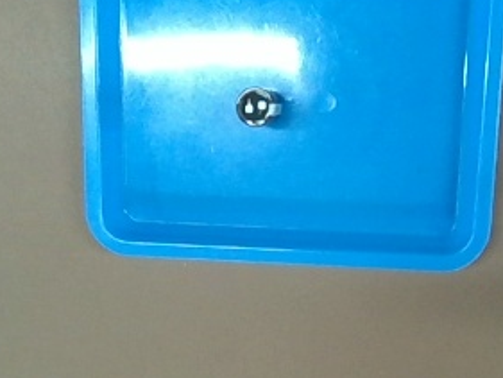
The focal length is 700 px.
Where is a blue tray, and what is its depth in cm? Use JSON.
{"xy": [362, 33], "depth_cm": 56.1}
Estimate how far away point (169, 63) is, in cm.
57.3
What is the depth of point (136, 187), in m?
0.595
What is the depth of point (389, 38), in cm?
56.0
